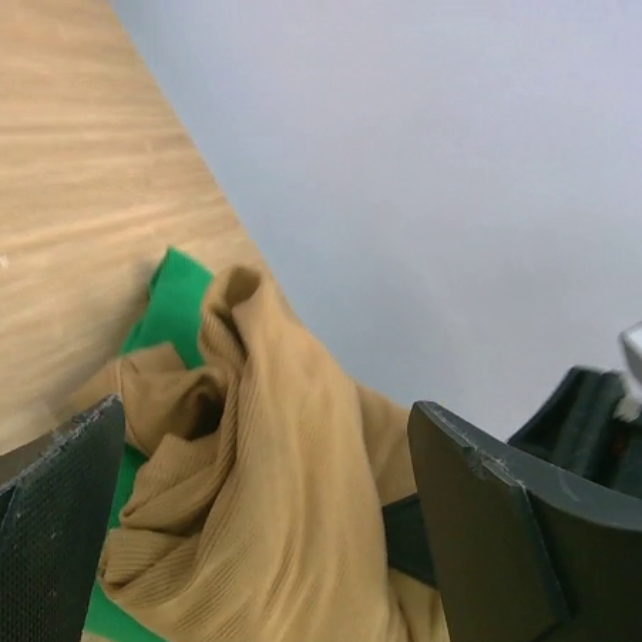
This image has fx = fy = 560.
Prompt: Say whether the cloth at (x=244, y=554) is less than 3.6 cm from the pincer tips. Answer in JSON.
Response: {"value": false}

